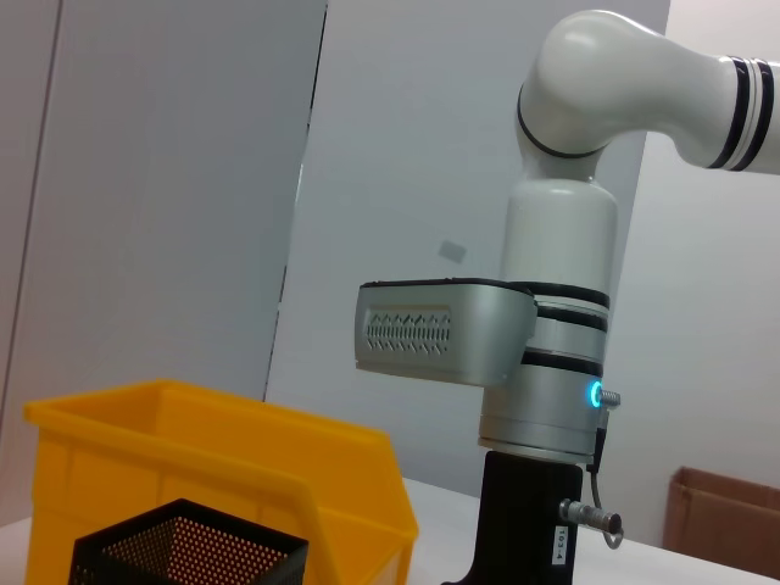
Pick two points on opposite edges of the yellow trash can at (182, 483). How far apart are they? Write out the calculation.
Real span ≈ 22.9 cm
Opposite edges: (34, 483), (401, 483)
Span in the image = 401 - 34 = 367 px
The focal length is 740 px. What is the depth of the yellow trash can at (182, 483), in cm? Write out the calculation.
Depth = focal length · real span / span in the image = 740 · 22.9 / 367 = 46.2 cm
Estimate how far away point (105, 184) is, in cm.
58.8
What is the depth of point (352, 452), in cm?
51.5
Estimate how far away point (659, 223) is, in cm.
253.8
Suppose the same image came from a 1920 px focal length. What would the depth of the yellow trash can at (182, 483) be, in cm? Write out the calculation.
Depth = focal length · real span / span in the image = 1920 · 22.9 / 367 = 119.8 cm
